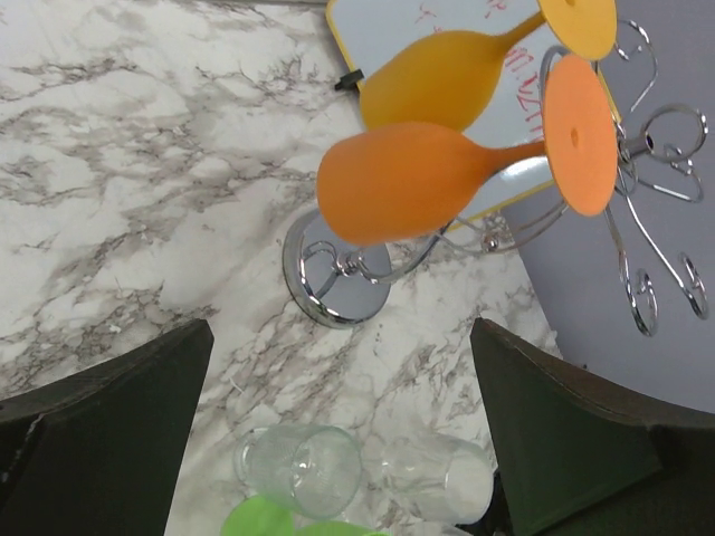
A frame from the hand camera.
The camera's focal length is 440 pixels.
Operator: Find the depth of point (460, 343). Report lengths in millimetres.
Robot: 643mm from the camera.
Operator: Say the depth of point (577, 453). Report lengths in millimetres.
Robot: Maybe 79mm.
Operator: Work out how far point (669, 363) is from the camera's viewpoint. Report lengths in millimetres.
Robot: 733mm or so.
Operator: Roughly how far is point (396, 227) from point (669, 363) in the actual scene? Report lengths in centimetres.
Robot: I get 70.1cm.
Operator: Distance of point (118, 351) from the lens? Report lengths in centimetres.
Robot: That's 36.7cm.
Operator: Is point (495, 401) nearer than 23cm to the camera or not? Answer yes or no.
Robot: yes
